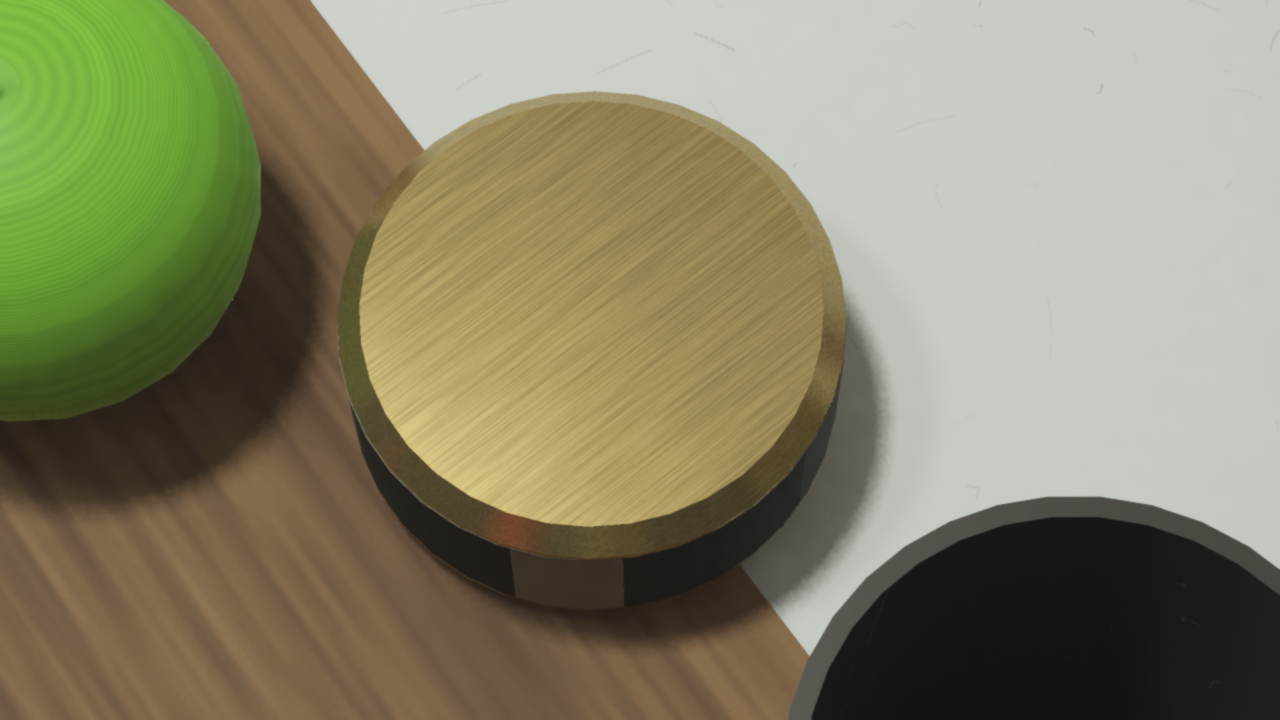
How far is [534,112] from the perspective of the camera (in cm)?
52.3

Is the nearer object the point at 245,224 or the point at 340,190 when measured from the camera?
the point at 245,224

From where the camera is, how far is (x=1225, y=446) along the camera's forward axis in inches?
21.19

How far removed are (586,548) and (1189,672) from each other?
102mm

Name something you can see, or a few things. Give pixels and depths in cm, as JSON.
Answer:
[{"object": "can", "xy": [592, 349], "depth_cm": 50.6}]

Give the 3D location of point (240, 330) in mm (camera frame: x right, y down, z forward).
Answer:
(-71, -5, 546)

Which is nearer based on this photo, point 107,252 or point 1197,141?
point 107,252

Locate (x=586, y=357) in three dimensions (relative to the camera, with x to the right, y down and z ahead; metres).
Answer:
(-0.009, 0.000, 0.506)

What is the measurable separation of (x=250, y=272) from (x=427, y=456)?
2.74 inches

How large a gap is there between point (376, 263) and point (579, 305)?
35 millimetres

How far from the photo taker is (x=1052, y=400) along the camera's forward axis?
0.542m

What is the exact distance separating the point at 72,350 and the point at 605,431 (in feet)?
0.284

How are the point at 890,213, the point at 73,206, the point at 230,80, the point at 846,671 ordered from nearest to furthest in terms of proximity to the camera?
the point at 846,671
the point at 73,206
the point at 230,80
the point at 890,213

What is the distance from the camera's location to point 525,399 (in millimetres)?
503

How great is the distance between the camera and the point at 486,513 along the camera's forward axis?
0.497 meters

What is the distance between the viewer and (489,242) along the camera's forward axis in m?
0.514

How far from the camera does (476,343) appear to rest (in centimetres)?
50.7

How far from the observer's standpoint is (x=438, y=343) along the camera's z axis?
50.7 cm
